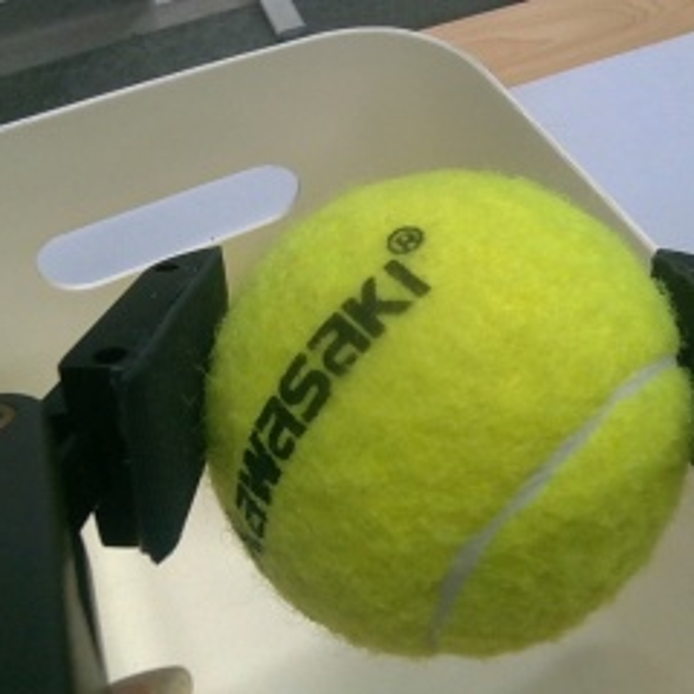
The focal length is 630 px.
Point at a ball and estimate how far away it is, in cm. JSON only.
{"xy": [464, 435], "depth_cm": 7.1}
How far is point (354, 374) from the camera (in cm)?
7.5
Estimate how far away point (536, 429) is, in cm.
7.1
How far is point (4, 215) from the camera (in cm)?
16.8
